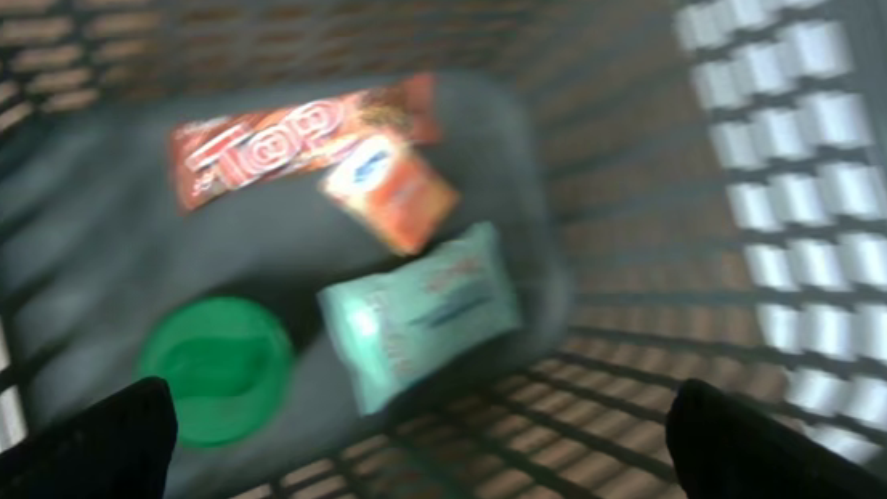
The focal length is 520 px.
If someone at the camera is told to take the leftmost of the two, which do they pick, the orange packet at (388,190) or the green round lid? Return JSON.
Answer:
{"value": "the green round lid"}
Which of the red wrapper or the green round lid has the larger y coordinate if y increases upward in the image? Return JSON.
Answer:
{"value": "the red wrapper"}
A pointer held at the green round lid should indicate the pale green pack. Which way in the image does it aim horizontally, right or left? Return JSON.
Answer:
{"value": "right"}
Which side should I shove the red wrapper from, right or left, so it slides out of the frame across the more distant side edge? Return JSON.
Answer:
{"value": "left"}
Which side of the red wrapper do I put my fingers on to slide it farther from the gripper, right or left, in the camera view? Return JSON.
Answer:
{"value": "right"}
